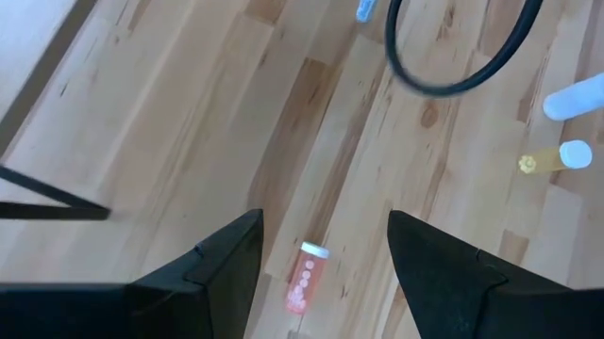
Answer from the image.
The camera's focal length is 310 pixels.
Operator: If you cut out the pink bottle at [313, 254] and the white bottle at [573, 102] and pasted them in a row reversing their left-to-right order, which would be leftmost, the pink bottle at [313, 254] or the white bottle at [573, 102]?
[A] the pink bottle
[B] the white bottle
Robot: B
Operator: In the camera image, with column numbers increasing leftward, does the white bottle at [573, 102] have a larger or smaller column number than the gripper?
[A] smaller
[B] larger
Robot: A
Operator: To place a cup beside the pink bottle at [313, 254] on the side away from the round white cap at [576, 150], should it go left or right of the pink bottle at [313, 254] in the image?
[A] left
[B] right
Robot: A
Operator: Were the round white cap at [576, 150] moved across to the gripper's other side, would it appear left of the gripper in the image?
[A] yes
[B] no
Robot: A
